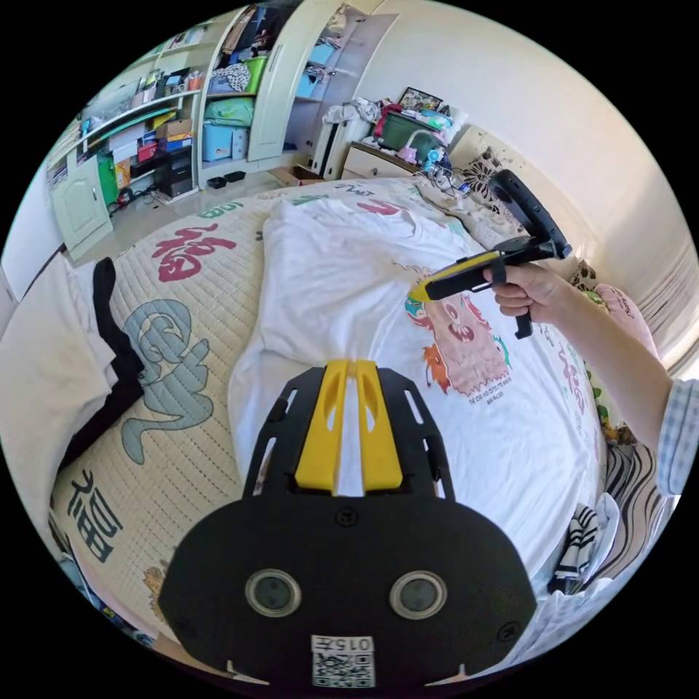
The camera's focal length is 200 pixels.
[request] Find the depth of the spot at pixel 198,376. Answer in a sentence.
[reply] The camera sees the spot at pixel 198,376 at a depth of 0.155 m.
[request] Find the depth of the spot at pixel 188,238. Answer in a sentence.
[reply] The camera sees the spot at pixel 188,238 at a depth of 0.217 m.
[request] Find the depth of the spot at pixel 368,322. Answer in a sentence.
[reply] The camera sees the spot at pixel 368,322 at a depth of 0.227 m.
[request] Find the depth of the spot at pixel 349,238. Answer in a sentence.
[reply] The camera sees the spot at pixel 349,238 at a depth of 0.303 m.
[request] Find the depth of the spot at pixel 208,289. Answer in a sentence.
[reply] The camera sees the spot at pixel 208,289 at a depth of 0.195 m.
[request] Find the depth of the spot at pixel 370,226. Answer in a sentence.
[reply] The camera sees the spot at pixel 370,226 at a depth of 0.346 m.
